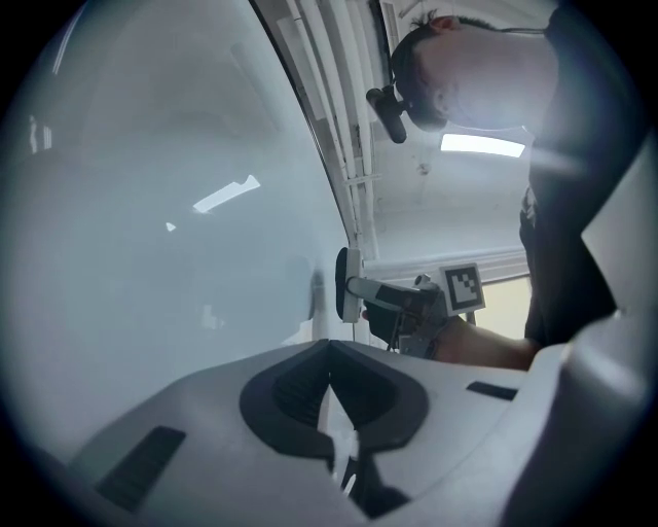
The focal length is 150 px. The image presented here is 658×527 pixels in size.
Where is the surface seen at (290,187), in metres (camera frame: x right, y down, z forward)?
(-0.049, -0.094, 0.178)

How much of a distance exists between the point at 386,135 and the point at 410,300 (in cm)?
216.9

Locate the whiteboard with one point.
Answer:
[154, 207]

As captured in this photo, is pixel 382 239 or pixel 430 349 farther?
pixel 382 239

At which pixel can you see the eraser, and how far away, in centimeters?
[348, 284], 21.2 centimeters

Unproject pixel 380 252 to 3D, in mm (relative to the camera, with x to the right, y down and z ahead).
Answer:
(815, -178, 2396)

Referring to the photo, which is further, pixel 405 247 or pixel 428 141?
pixel 405 247

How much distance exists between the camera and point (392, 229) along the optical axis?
8.288ft

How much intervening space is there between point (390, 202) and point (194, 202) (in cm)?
298.9

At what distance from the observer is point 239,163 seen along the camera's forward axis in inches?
3.73

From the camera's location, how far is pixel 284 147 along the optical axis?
0.17m

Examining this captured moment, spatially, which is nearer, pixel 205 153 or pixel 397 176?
pixel 205 153

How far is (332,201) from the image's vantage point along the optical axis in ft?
1.46

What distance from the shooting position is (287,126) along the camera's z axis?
0.17 metres

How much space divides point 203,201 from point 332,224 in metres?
0.36

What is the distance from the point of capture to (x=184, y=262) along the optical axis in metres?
0.06

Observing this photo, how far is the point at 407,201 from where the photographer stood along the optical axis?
252.0cm

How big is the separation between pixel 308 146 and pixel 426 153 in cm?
239.4

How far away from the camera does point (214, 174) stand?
0.07 meters
